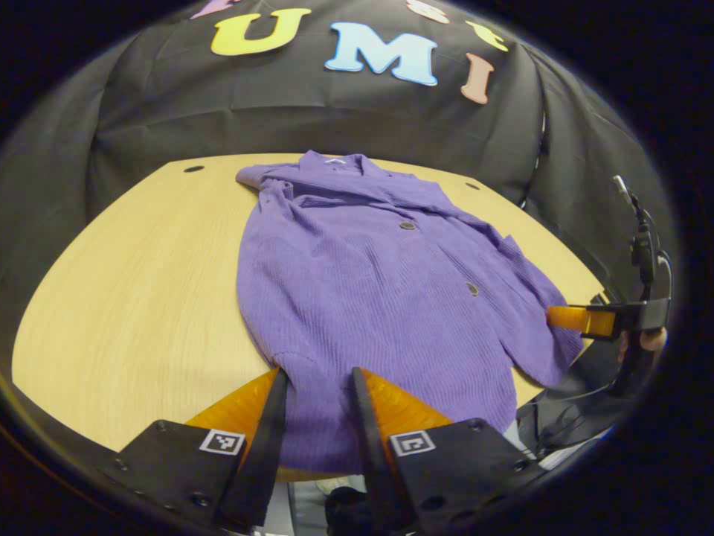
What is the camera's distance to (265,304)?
7.51 inches

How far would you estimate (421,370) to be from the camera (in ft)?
0.577

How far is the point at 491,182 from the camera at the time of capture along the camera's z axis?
3.051 feet

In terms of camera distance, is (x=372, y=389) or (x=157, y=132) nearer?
(x=372, y=389)

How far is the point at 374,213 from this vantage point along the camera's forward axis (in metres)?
0.383

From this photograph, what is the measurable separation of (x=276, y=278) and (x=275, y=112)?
0.712 meters

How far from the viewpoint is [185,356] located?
14.1 cm

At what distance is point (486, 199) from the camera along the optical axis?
69.3 cm

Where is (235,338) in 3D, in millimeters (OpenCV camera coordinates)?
(-98, 66, 169)

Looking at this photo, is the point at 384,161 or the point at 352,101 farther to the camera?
the point at 384,161

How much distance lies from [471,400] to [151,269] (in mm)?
368

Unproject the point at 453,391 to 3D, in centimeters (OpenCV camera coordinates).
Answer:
(8.3, 11.3, 16.0)

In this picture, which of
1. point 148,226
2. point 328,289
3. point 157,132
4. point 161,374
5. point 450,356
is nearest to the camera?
point 161,374

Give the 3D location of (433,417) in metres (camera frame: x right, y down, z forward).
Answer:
(0.041, 0.080, 0.089)

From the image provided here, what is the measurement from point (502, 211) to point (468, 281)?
0.509m

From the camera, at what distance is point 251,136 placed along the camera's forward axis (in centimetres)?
62.2

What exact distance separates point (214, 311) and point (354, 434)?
165 mm

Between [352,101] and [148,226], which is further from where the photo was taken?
[352,101]

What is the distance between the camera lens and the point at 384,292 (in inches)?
9.37

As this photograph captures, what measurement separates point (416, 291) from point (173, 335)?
24.4 centimetres

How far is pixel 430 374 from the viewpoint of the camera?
17.3cm

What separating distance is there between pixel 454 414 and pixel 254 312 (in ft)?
0.631

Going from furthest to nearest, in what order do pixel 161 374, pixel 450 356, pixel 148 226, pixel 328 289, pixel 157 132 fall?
1. pixel 157 132
2. pixel 148 226
3. pixel 328 289
4. pixel 450 356
5. pixel 161 374
